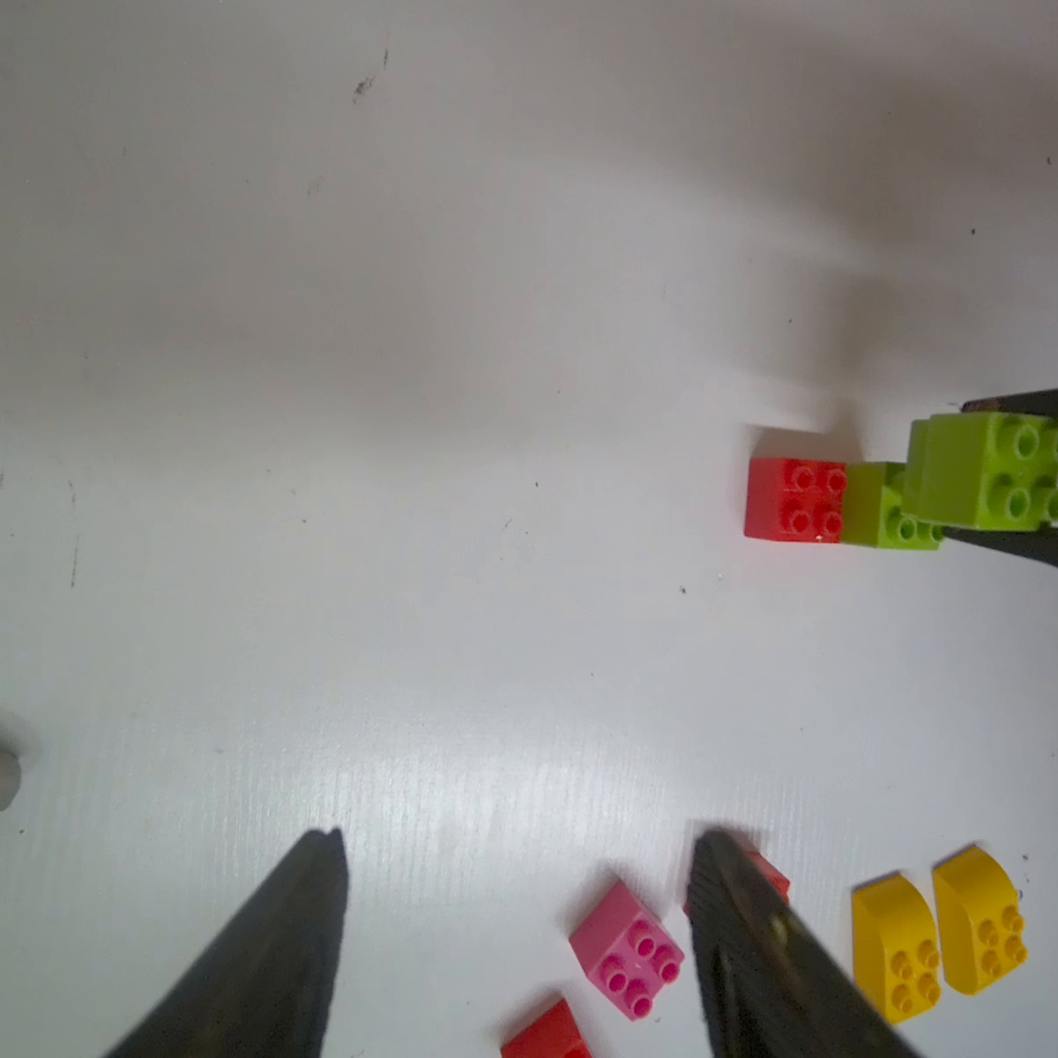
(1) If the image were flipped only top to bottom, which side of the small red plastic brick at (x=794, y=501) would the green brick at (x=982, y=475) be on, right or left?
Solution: Right
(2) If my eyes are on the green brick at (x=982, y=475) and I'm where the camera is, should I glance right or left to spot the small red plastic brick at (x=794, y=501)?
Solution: Left
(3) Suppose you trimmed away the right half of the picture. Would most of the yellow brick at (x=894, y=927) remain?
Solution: No
